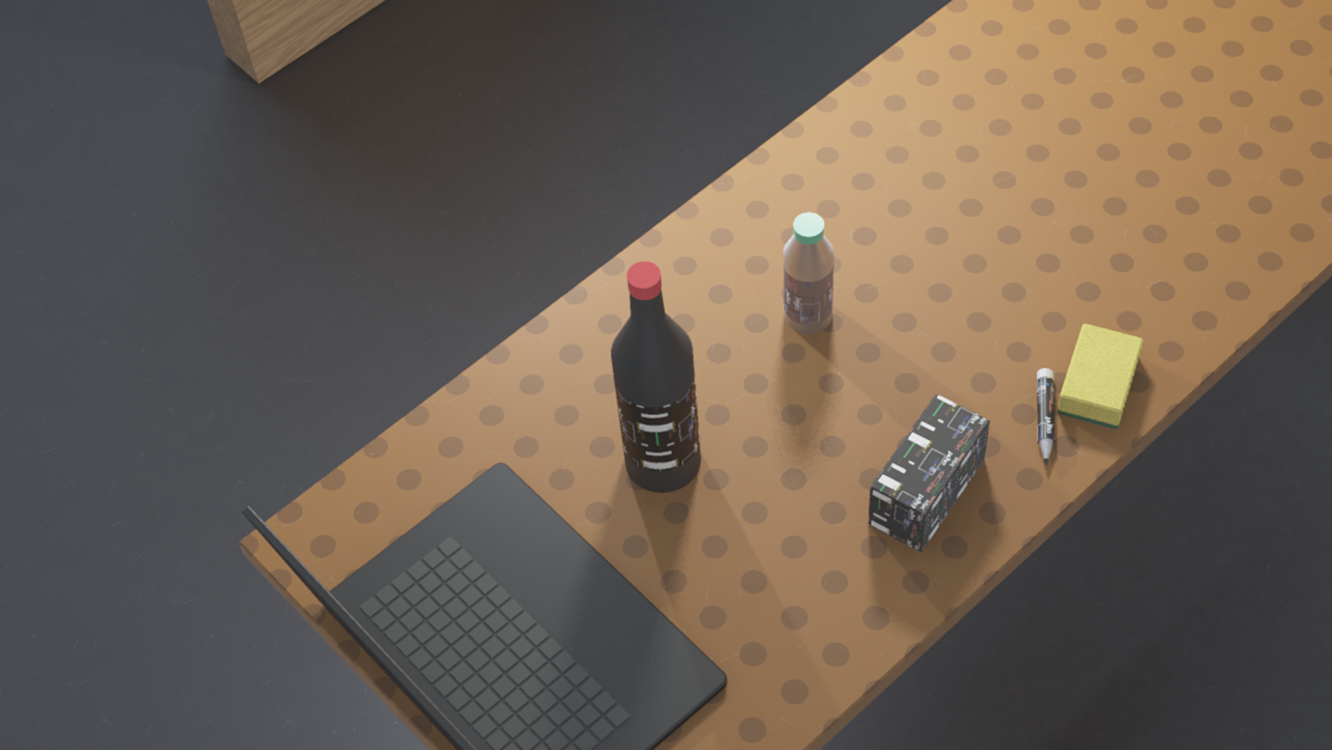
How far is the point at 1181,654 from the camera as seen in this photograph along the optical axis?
8.589 feet

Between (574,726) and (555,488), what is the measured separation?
0.265 meters

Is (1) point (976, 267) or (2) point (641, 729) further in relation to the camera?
(1) point (976, 267)

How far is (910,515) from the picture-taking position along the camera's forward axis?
6.144 feet

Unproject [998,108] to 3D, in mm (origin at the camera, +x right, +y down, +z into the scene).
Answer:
(372, -299, 2234)

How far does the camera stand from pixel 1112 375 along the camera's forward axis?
1.978 meters

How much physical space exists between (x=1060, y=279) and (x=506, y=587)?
2.193 ft

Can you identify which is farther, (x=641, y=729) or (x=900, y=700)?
(x=900, y=700)

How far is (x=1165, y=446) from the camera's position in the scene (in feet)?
9.195

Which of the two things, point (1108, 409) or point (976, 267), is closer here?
point (1108, 409)

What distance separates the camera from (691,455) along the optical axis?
1.938m

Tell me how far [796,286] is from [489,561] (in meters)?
0.413

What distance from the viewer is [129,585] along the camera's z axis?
2.765 metres

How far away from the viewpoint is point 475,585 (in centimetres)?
190.5

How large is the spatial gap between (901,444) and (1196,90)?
2.053 ft

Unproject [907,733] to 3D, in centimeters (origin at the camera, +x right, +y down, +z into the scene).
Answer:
(31.1, 46.2, 257.5)

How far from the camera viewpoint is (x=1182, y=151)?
85.92 inches
